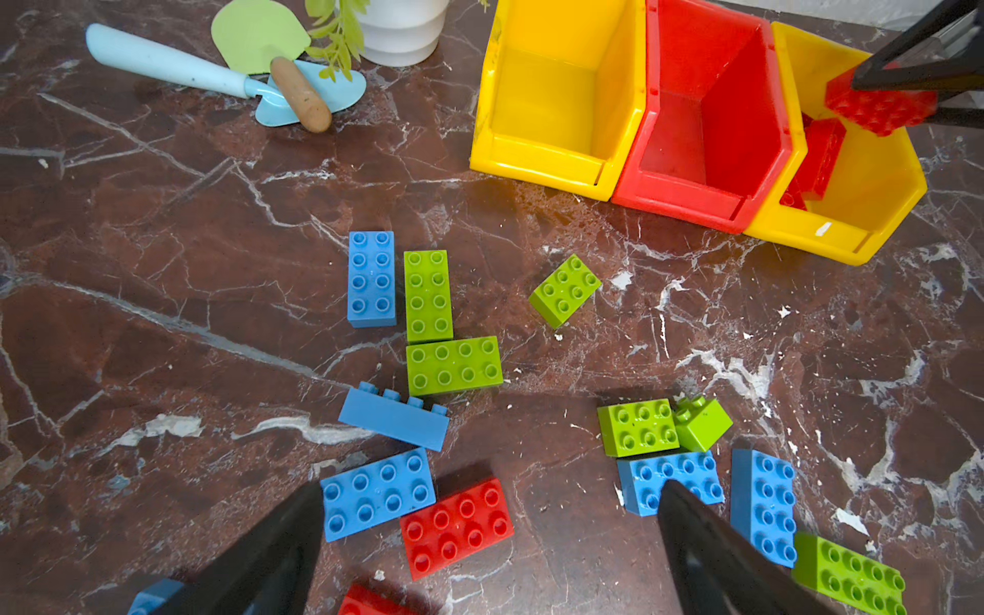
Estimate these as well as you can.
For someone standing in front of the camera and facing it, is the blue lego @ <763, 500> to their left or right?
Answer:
left
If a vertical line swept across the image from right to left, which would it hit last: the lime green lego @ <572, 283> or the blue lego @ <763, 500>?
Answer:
the lime green lego
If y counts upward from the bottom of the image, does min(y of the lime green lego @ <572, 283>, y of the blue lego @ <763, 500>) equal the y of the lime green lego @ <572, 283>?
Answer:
no
